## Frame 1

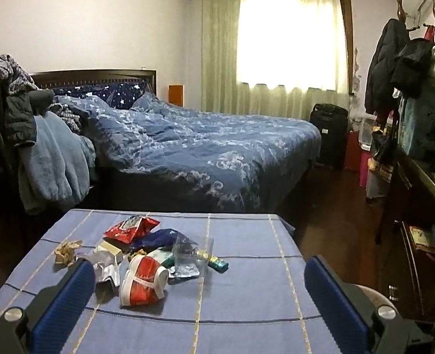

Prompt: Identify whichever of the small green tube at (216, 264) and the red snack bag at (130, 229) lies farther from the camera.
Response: red snack bag

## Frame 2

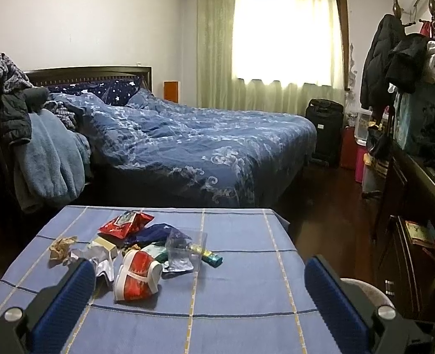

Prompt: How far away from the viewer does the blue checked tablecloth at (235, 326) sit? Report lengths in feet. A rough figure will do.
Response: 1

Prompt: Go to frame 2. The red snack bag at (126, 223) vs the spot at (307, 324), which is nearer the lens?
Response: spot at (307, 324)

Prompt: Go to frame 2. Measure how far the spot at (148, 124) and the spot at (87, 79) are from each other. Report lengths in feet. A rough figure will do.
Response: 5

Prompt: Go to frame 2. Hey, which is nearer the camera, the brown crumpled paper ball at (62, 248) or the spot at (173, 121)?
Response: brown crumpled paper ball at (62, 248)

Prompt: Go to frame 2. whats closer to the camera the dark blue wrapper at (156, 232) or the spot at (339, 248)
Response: dark blue wrapper at (156, 232)

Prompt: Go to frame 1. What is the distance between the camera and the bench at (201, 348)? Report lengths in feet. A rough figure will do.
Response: 1

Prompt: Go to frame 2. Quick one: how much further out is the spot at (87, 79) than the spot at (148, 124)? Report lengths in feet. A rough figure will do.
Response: 4

